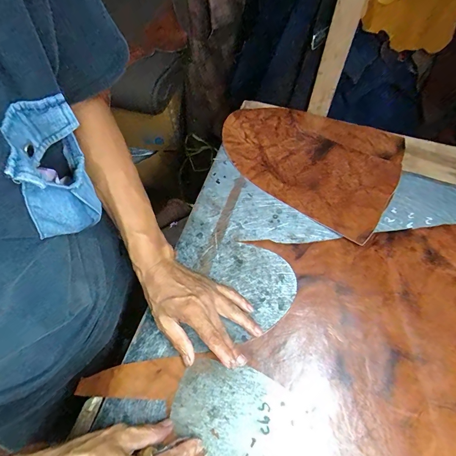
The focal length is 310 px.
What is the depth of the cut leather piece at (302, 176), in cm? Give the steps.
Opposite edges: (227, 117), (390, 199)
Physical span ≈ 31.0 cm
Span in pixels = √((390 − 227)² + (199 − 117)²) = 182 px
Depth = focal length × physical span ÷ span in pixels = 310 × 31.0 ÷ 182 = 52.8 cm
